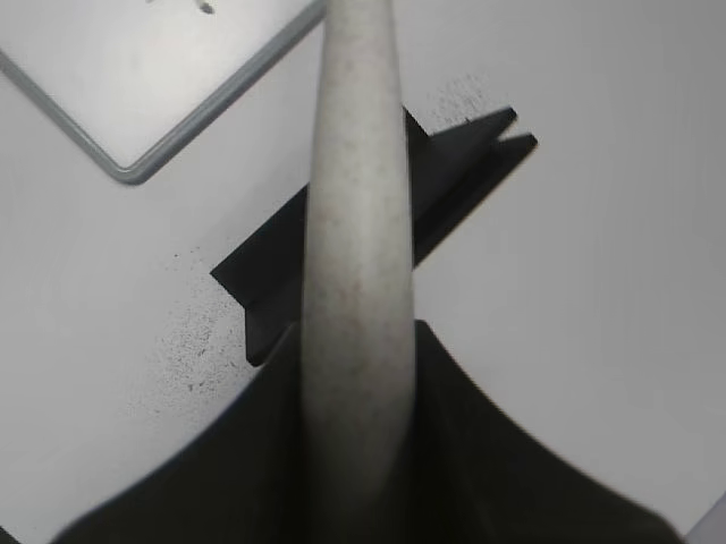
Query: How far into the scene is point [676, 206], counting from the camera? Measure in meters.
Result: Close to 0.393 m.
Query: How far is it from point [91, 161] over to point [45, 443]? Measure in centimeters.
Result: It comes to 16.5 cm.
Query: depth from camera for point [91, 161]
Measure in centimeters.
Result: That's 31.5 cm.
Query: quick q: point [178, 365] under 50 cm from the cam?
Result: Yes
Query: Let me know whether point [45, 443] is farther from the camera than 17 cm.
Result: Yes
